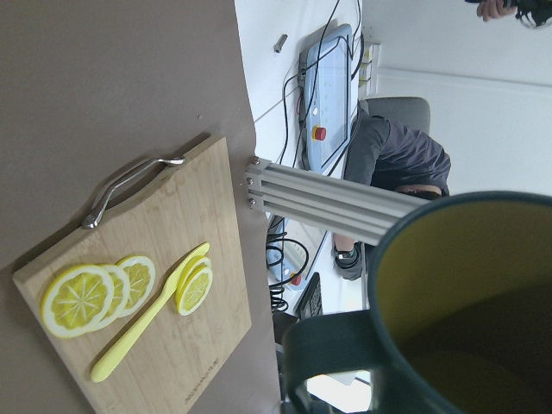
the spot at column 535, row 385 depth: 0.156 m.
the spot at column 265, row 136 camera range: 0.755 m.
the spot at column 108, row 314 range from camera: 0.339 m.
depth to the spot at column 313, row 276: 1.211 m.
